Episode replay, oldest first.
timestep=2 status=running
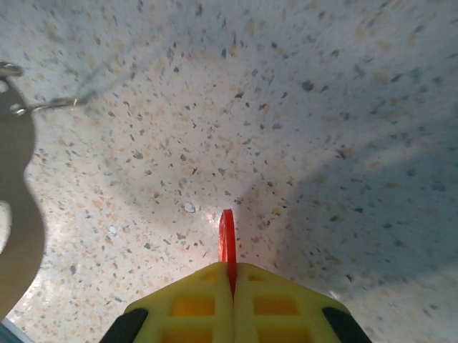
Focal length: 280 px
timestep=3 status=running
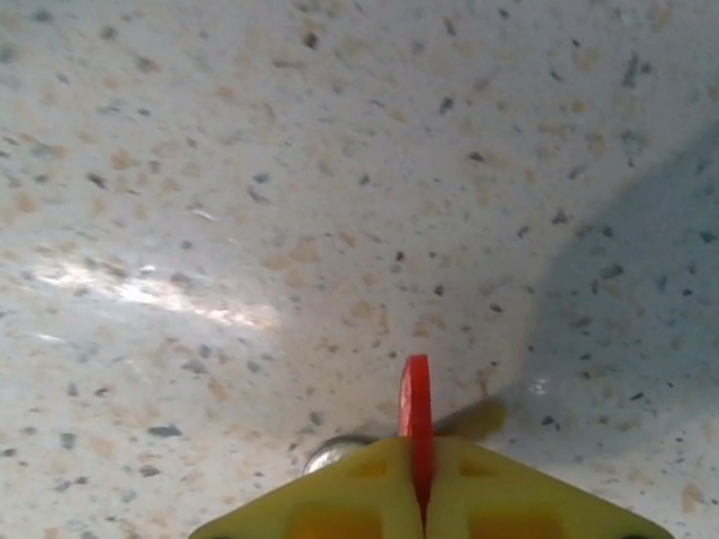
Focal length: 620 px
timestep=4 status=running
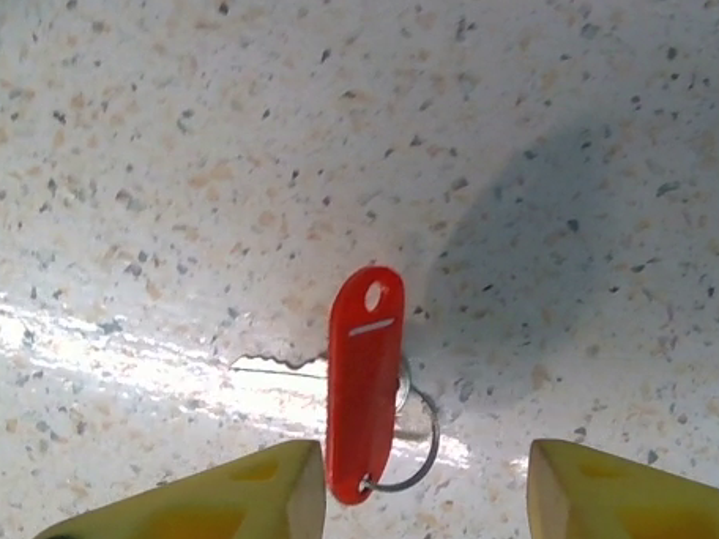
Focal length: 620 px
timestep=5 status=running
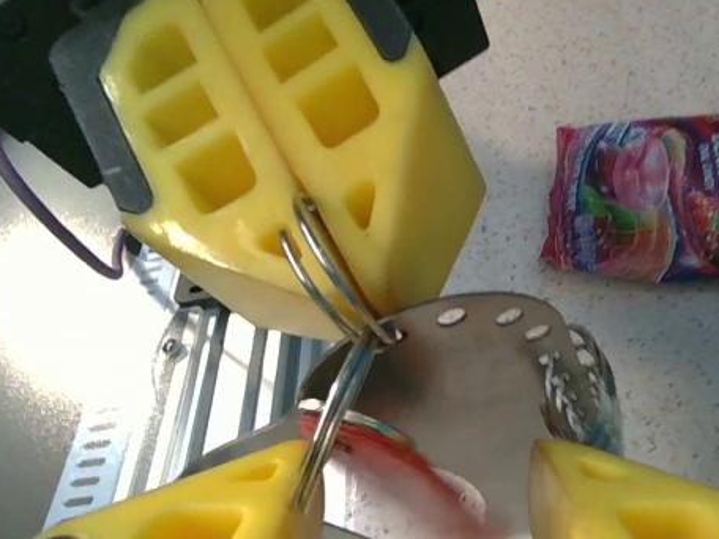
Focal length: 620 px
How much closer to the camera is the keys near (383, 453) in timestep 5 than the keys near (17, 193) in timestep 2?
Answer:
1.7in
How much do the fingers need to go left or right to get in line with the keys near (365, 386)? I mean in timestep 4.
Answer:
left by 0.5in
